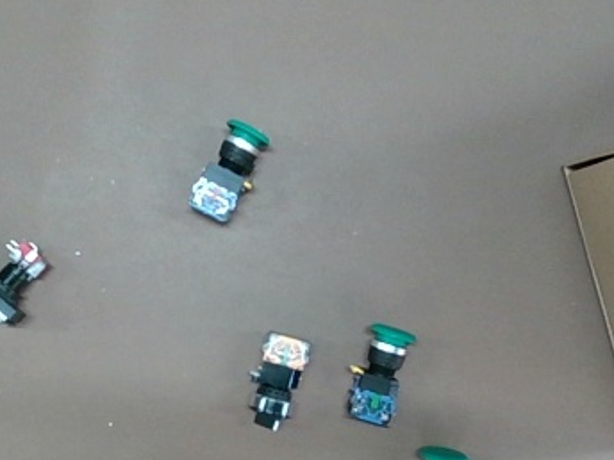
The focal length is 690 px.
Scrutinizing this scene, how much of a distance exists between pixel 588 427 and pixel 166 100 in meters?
0.450

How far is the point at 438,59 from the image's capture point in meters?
0.611

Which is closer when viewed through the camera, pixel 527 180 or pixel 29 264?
pixel 29 264

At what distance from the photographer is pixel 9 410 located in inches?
21.53

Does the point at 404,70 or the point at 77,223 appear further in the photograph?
the point at 404,70

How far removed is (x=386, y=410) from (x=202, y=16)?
360 mm

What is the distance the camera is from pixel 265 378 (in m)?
0.552

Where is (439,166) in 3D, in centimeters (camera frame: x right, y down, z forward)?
(11.0, -5.2, 60.3)

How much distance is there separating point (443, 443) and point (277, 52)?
0.357m

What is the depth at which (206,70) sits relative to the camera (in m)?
0.589

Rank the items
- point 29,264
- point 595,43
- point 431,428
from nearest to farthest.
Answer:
point 29,264 < point 431,428 < point 595,43

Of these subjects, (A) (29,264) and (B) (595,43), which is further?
(B) (595,43)

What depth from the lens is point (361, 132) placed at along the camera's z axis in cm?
59.8

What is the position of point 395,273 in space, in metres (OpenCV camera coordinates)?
(0.073, 0.038, 0.591)

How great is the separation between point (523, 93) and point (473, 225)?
11.9cm

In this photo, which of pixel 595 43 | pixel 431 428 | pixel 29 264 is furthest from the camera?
pixel 595 43

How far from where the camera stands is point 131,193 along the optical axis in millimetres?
574

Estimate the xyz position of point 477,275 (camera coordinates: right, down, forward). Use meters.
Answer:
(0.142, 0.040, 0.598)

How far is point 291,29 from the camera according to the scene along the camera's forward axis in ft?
1.969

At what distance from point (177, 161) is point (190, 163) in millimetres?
11

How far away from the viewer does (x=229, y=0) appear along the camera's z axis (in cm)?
59.7

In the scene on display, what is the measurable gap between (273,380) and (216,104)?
0.235 m

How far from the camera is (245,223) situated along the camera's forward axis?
581mm
